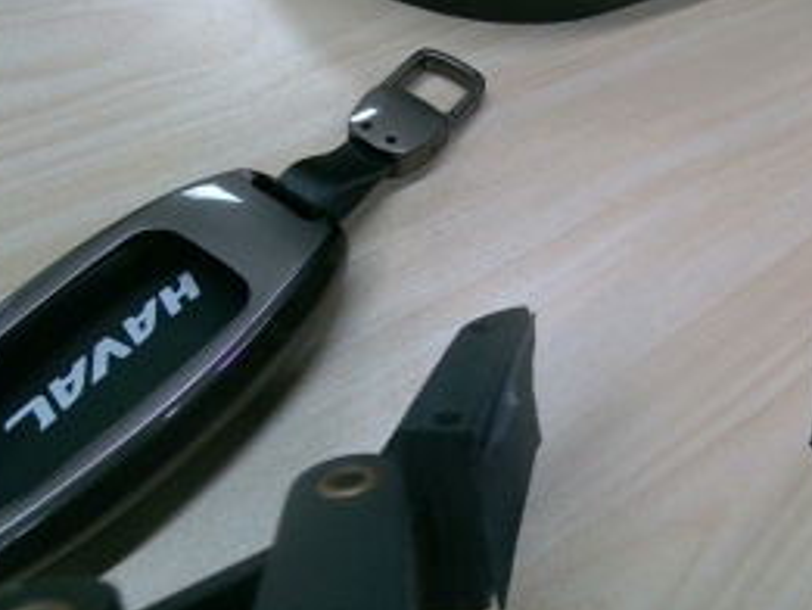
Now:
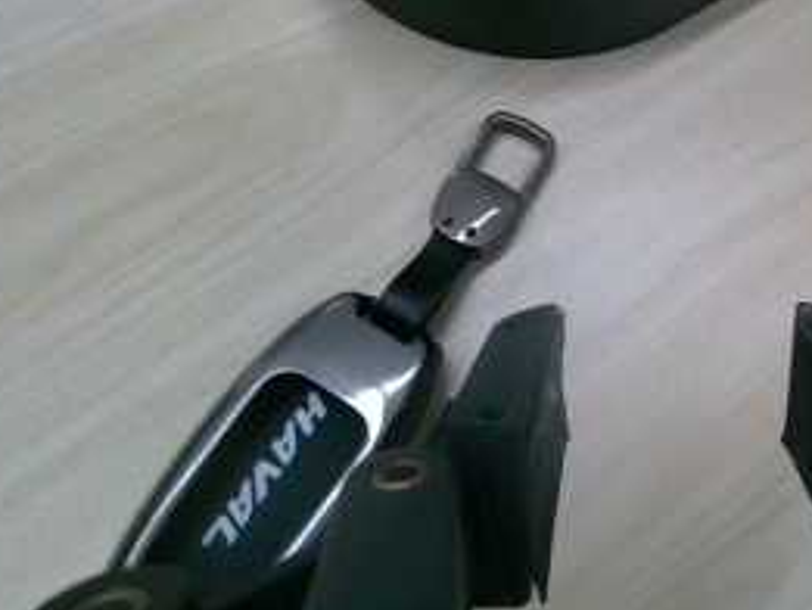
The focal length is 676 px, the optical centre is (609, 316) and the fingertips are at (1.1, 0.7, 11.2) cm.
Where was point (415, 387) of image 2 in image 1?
[313, 263]
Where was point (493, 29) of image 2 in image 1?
out of view
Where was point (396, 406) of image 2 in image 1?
[289, 278]
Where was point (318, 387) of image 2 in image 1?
[196, 247]
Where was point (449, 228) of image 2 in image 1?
[367, 132]
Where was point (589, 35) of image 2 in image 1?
out of view
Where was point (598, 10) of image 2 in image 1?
out of view
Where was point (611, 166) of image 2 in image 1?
[539, 115]
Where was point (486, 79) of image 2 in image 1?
[416, 28]
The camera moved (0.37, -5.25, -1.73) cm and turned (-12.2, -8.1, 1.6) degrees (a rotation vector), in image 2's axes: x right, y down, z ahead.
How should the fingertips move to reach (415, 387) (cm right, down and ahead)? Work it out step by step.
In image 1: (313, 263)
Lens distortion: small
Corrected for the turn = (313, 263) rotated by (12.2, 8.1, -1.6) degrees = (409, 127)
Parallax in y = 127 - 387 = -260 px
Pixels from centre = 127 - 316 = -189 px
Depth = (focal length * move down - pixels from centre * move ahead) / parallax = (676 * (-5.25) - (-189) * (-1.73)) / (-260) = (-3549 - 326.97) / (-260) = -3875.97 / (-260) = 14.9 cm
Right of the camera = (x - centre x) * depth / focal length = (415 - 609) * 14.9 / 676 = -4.3 cm
Down from the camera = (y - centre y) * depth / focal length = (387 - 316) * 14.9 / 676 = 1.6 cm
From the fingertips = (right, down, depth) - fingertips = (-4.3, 1.6, 14.9) - (1.1, 0.7, 11.2) = (-5.4, 0.9, 3.7) cm
Between the fingers? no
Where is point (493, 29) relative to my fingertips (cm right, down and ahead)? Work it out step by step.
In image 1: out of view, so can't triangulate
Estimated depth: about 18.5 cm
Right of the camera = (x - centre x) * depth / focal length = (493 - 609) * 18.5 / 676 = -3.2 cm
Down from the camera = (y - centre y) * depth / focal length = (29 - 316) * 18.5 / 676 = -7.9 cm
From the fingertips = (right, down, depth) - fingertips = (-3.2, -7.9, 18.5) - (1.1, 0.7, 11.2) = (-4.3, -8.6, 7.3) cm
Between the fingers? no
